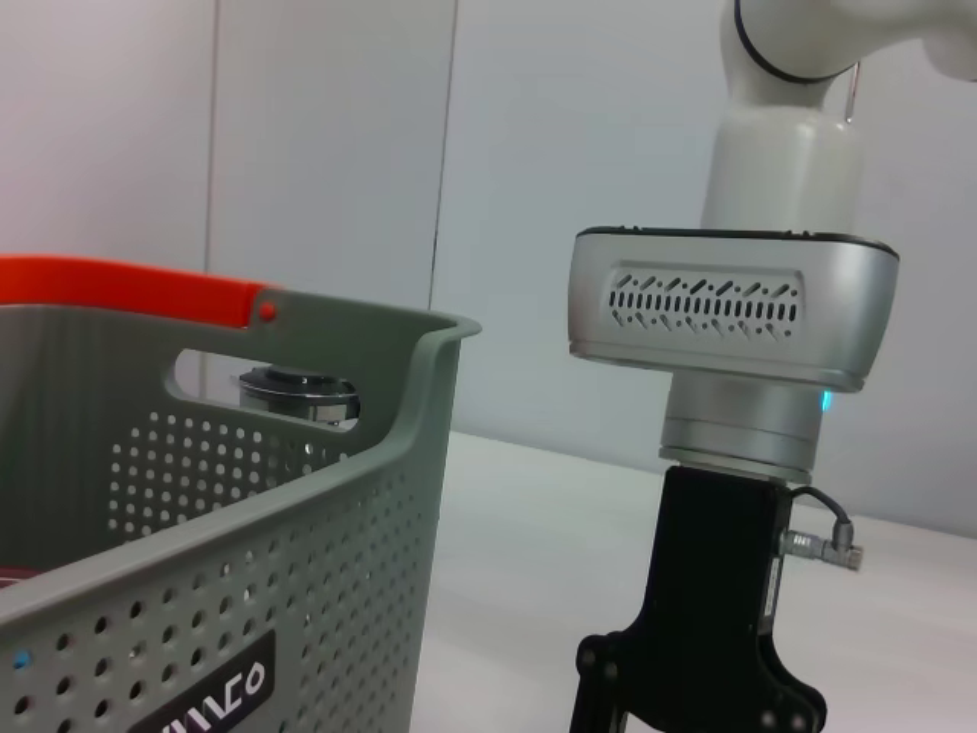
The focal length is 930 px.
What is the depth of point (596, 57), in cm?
89.1
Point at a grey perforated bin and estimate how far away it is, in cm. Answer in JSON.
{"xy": [202, 535], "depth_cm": 22.5}
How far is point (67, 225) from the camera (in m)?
0.532
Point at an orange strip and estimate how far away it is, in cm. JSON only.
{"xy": [32, 281], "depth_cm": 46.4}
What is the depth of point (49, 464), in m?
0.477
